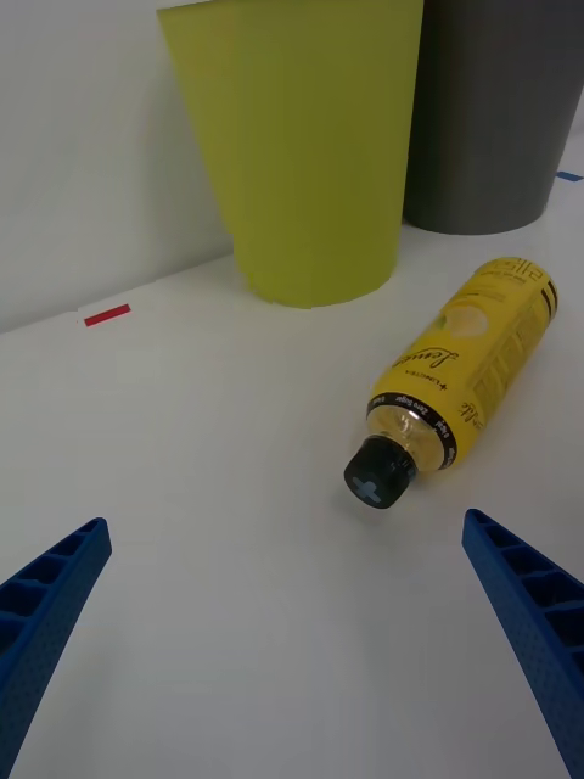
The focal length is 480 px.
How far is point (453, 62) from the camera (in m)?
0.400
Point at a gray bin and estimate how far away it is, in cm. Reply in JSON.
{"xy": [495, 106], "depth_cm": 41.3}
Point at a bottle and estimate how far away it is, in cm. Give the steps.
Position in the image: (434, 404)
Edge pixels: (405, 353), (493, 412)
Size in pixels = sqrt((493 - 405)**2 + (412 - 353)**2) = 106 px
Actual size ~ 5.8 cm
Depth = focal length * actual size / size in pixels = 480 * 5.8 / 106 = 26.3 cm
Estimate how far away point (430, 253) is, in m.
0.485
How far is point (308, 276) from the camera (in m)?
0.414
